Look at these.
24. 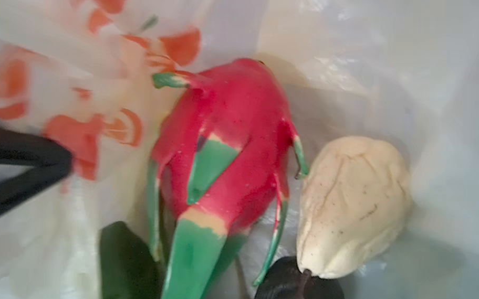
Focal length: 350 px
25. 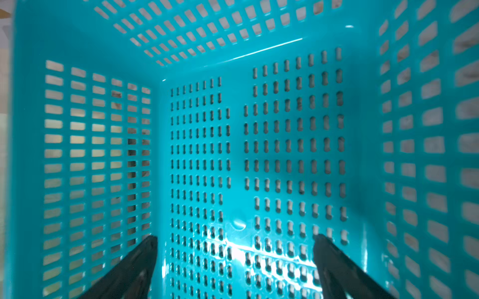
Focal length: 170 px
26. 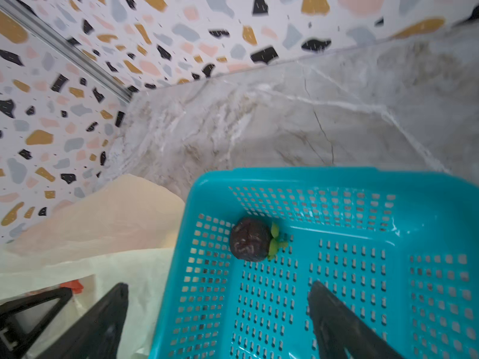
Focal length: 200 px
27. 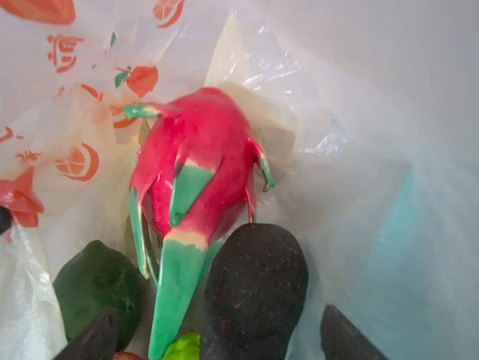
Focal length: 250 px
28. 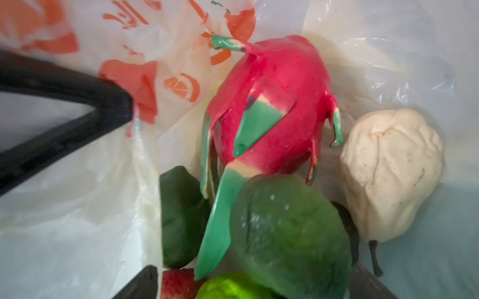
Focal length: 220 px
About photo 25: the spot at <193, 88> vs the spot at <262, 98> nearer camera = spot at <262, 98>
